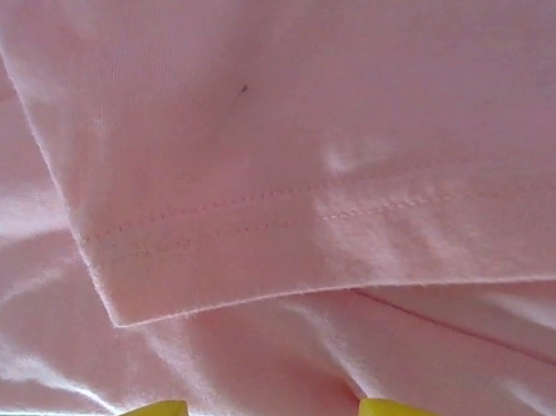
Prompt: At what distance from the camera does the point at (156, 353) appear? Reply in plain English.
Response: The point at (156, 353) appears at a camera distance of 135 millimeters.

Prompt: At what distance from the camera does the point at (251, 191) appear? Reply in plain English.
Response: The point at (251, 191) appears at a camera distance of 108 millimeters.

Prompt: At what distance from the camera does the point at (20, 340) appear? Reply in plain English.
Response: The point at (20, 340) appears at a camera distance of 156 millimeters.

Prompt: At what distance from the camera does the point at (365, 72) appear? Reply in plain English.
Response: The point at (365, 72) appears at a camera distance of 106 millimeters.

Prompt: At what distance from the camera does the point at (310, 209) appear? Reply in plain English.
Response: The point at (310, 209) appears at a camera distance of 106 millimeters.

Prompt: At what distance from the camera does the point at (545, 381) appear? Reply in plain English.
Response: The point at (545, 381) appears at a camera distance of 114 millimeters.

